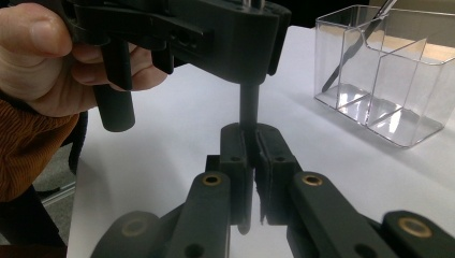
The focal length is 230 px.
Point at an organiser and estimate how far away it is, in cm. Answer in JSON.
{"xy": [384, 70], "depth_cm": 20.0}
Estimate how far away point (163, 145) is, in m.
0.293
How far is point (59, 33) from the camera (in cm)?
9.7
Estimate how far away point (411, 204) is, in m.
0.176
